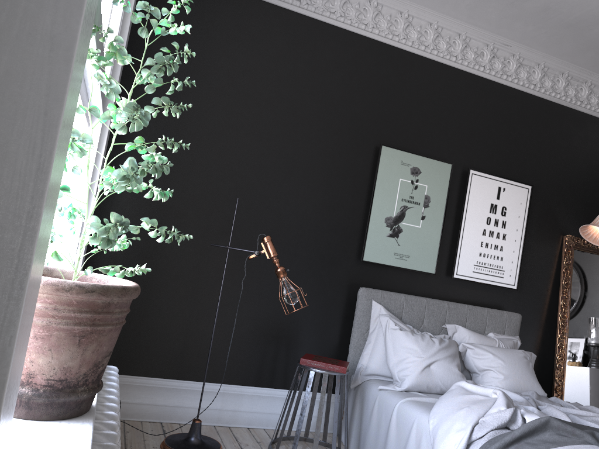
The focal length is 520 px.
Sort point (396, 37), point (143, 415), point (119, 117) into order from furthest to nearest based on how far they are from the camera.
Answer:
point (396, 37)
point (143, 415)
point (119, 117)

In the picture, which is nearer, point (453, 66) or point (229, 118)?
point (229, 118)

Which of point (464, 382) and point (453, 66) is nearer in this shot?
point (464, 382)

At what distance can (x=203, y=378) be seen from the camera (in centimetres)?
419

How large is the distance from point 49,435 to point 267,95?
3607 millimetres

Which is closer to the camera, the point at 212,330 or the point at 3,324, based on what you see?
the point at 3,324

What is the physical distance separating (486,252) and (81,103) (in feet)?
13.6

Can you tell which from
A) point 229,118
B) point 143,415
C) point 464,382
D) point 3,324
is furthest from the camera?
point 229,118

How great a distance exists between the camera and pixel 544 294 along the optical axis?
5363 mm

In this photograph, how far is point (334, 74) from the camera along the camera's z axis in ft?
15.0

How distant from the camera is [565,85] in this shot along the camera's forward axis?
17.6ft

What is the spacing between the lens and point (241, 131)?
14.1 feet

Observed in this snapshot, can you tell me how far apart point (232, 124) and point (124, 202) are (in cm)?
107

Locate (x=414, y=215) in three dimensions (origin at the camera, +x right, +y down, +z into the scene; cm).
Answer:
(106, -18, 478)

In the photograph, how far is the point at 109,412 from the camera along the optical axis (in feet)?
5.43

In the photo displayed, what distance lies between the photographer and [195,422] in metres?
3.58

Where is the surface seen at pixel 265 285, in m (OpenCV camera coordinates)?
(-0.29, 0.42, 4.36)

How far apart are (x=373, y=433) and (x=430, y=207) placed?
210cm

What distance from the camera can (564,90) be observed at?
5383 mm

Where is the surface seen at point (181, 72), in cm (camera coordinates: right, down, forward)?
(-94, -129, 413)

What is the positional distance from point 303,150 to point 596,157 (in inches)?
132

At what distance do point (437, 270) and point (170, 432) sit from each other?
2759 mm

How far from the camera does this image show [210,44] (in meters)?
4.20
